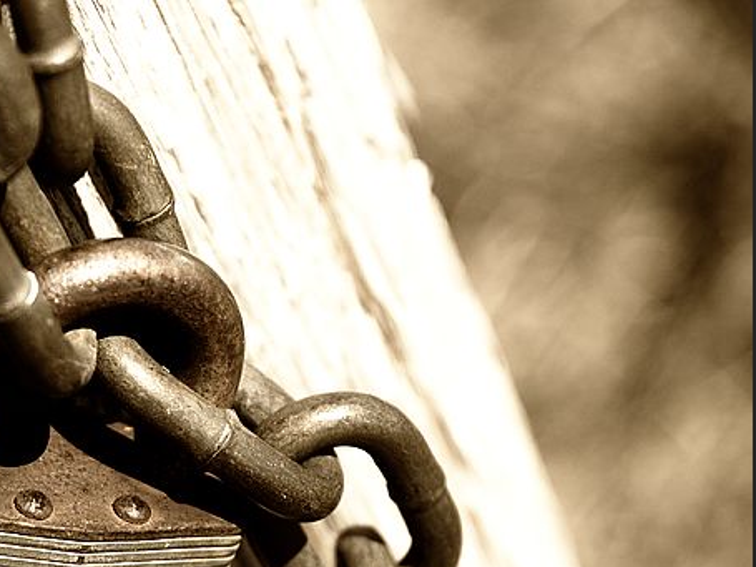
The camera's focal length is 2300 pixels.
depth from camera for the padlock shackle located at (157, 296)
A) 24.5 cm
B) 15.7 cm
A) 24.5 cm
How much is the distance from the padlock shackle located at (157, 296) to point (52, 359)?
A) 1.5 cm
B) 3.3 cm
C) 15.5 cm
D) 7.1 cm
A) 1.5 cm
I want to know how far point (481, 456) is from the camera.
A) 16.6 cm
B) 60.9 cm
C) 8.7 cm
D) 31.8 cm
D) 31.8 cm
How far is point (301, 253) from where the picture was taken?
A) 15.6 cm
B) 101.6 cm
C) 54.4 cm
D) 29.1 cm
D) 29.1 cm
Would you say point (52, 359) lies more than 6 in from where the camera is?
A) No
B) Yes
B) Yes
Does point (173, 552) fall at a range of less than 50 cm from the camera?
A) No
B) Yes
B) Yes
